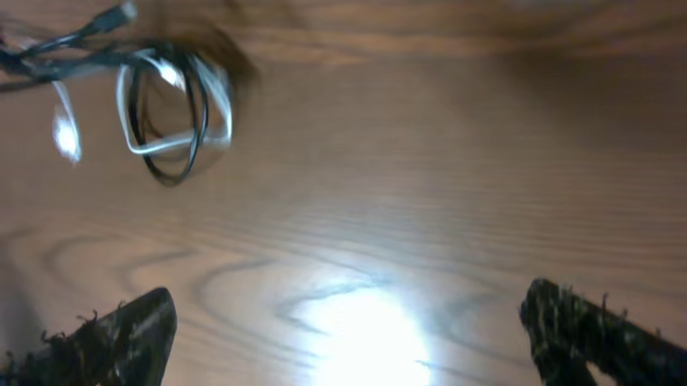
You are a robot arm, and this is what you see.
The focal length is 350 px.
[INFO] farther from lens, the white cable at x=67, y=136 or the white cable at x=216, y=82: The white cable at x=67, y=136.
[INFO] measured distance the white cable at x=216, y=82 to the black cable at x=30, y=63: 26 cm.
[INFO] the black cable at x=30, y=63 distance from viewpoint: 41 cm.
